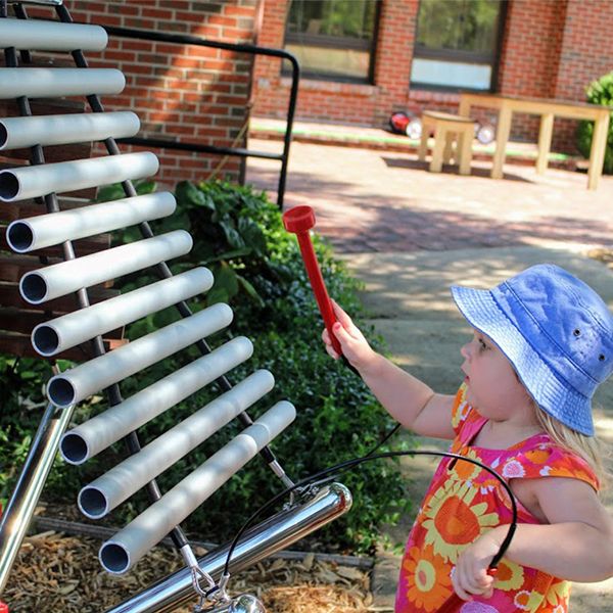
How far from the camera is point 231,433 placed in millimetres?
3502

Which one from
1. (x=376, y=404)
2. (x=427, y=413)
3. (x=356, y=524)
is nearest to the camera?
(x=427, y=413)

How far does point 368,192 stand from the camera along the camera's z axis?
34.9 feet

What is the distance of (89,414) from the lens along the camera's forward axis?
3.75 metres

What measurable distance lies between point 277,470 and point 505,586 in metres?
0.51

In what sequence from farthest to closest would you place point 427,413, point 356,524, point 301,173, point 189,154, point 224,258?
1. point 301,173
2. point 189,154
3. point 224,258
4. point 356,524
5. point 427,413

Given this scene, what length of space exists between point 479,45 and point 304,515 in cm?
1566

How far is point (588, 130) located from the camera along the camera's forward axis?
49.8ft

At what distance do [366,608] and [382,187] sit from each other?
848 cm

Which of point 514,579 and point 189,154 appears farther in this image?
point 189,154

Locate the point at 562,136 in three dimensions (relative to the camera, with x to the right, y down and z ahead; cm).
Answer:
(374, -249, 1617)

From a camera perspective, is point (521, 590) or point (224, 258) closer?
point (521, 590)

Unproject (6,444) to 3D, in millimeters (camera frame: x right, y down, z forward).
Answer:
(-970, 448, 3576)

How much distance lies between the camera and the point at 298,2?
15812 mm

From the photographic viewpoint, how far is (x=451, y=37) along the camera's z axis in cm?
1666

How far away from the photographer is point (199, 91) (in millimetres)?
7406

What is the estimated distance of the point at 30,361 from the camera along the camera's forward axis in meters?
3.90

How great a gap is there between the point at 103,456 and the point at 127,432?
1889mm

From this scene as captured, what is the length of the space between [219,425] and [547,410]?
63cm

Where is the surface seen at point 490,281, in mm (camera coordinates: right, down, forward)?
(1123, -152, 6734)

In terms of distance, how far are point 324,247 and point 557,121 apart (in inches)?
417

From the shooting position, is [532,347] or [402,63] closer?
[532,347]

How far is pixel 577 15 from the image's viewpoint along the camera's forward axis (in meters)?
15.9
